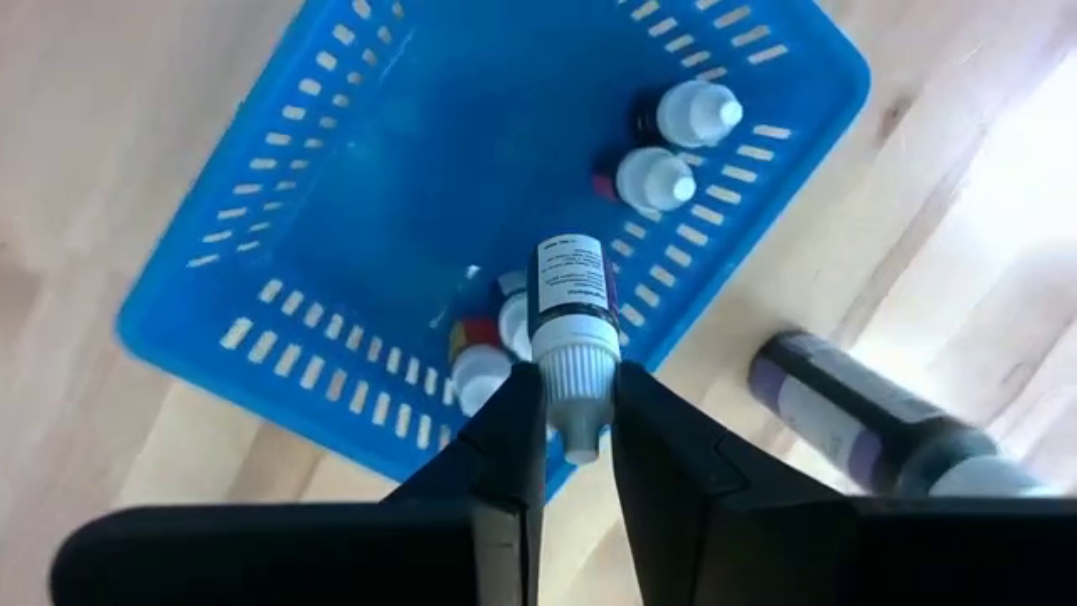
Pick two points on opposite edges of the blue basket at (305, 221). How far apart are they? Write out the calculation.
Actual size ≈ 11.3 cm
Edges: (272, 57), (700, 314)
Apparent size = sqrt((700 - 272)^2 + (314 - 57)^2) = 499 px
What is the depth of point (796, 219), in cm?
20.5
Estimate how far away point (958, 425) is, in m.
0.15
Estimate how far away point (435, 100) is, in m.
0.17
